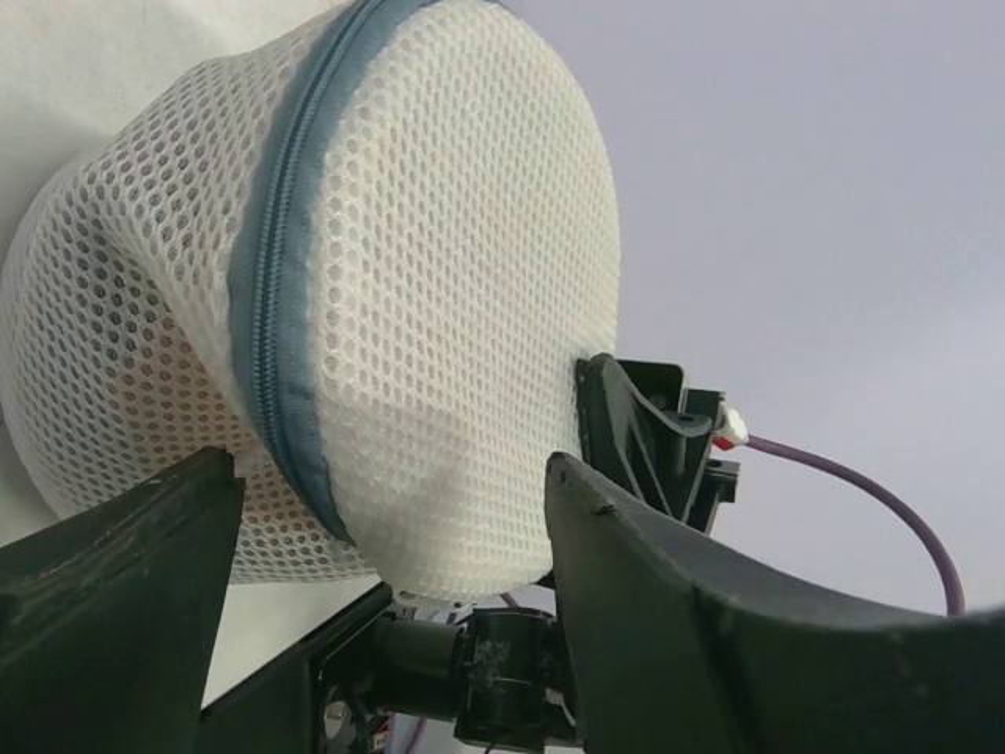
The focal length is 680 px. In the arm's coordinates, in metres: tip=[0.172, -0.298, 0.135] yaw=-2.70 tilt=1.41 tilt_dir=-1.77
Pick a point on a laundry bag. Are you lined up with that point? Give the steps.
Laundry bag: at (310, 283)
Where the gripper would land if lowered straight down: (387, 462)
Offset right in the picture ≈ -0.038 m
Offset up in the picture ≈ 0.034 m
Picture right, in the arm's axes = (cos(yaw), sin(yaw)) = (cos(-2.70), sin(-2.70)) = (-0.904, -0.427)
Picture up, in the arm's axes = (-sin(yaw), cos(yaw)) = (0.427, -0.904)
Move = offset right × picture right + offset up × picture up = -0.038 × (-0.904, -0.427) + 0.034 × (0.427, -0.904) = (0.049, -0.015) m
New position = tip + move = (0.172, -0.298) + (0.049, -0.015) = (0.221, -0.313) m
Length of the move = √(0.049² + (-0.015)²) = 0.051 m
Lined up (within 0.02 m)? 0.051 ≥ 0.02, so no
